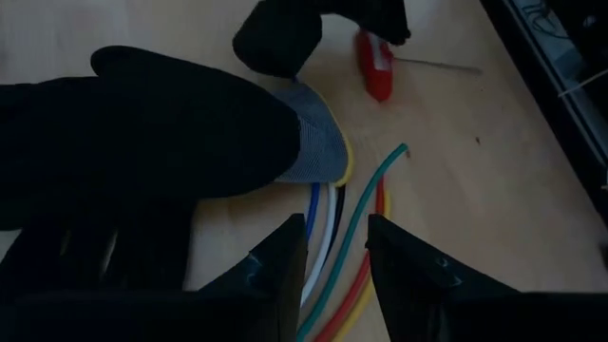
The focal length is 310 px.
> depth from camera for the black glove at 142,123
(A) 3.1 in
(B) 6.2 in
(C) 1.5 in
B
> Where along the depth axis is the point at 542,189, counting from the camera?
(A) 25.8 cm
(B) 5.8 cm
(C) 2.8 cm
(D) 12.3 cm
A
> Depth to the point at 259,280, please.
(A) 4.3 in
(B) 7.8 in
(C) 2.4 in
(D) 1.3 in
C
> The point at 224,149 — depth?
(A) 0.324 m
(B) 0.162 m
B
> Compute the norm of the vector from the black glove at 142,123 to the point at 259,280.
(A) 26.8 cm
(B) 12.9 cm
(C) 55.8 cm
B
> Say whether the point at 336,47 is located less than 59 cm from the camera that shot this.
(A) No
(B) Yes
B
